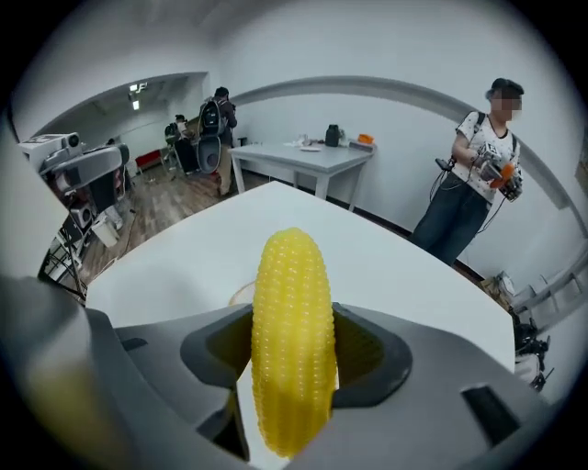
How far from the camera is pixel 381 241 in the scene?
287 mm

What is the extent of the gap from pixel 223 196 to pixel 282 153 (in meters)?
1.470

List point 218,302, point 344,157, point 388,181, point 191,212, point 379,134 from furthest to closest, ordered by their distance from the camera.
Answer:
point 191,212
point 388,181
point 379,134
point 344,157
point 218,302

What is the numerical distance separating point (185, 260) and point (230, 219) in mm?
144

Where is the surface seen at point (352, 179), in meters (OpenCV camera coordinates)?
(0.697, -0.658, 1.534)

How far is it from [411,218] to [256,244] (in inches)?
70.26

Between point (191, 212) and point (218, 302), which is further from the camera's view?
point (191, 212)

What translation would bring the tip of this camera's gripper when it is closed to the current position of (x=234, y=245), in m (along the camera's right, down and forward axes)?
(-0.116, -0.029, 0.168)

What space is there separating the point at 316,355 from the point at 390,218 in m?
1.860

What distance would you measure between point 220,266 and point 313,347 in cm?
22.4

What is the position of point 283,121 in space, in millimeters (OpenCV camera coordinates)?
(-149, -1571, 1624)

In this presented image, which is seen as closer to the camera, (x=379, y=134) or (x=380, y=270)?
(x=380, y=270)

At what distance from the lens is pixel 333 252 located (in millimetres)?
267

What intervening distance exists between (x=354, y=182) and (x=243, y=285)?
1706 millimetres

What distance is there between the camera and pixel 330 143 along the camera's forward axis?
4.125 ft

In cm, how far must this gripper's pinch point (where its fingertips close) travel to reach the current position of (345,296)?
13.8

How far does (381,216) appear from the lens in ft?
5.110

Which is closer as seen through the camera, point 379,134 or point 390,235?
point 390,235

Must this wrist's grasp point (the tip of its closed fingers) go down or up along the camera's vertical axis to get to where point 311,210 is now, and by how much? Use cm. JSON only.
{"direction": "up", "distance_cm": 11.6}

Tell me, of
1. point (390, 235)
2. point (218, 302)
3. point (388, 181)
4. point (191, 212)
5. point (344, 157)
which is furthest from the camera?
point (191, 212)

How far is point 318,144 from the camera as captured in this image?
1325mm

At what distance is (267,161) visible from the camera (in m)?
0.924

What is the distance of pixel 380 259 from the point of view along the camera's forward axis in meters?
0.254

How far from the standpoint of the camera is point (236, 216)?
34.6 cm

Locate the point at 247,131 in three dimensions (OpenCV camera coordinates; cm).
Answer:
(-83.6, -184.4, 209.9)

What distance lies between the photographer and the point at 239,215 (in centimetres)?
34.8

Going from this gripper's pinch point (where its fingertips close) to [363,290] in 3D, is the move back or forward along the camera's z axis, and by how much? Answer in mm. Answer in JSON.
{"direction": "forward", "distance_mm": 102}
